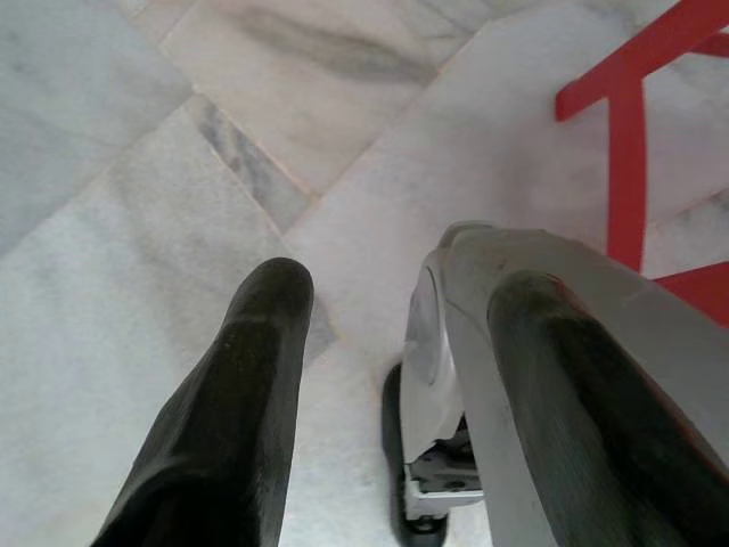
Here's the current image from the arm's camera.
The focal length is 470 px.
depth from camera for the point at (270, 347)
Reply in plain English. The point at (270, 347) appears at a camera distance of 6.8 cm.
